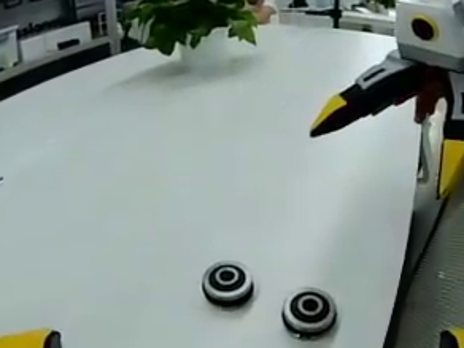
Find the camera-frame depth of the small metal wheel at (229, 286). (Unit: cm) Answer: About 27.0 centimetres.
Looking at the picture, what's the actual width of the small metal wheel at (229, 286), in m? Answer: About 0.043 metres.
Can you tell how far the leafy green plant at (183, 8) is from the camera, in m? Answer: About 0.795 metres.
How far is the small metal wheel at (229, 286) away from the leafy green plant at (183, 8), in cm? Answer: About 78.2 centimetres.
